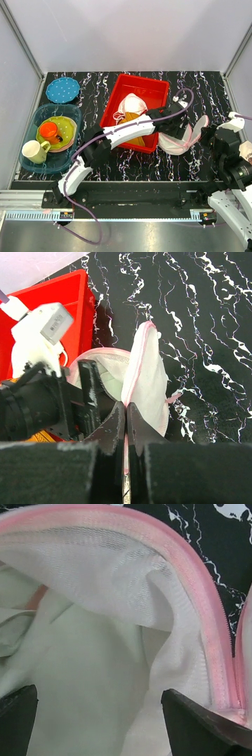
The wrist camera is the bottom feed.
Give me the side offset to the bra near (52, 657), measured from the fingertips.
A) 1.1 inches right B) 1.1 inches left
B)
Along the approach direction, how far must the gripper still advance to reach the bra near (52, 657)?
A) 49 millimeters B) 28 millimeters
B)
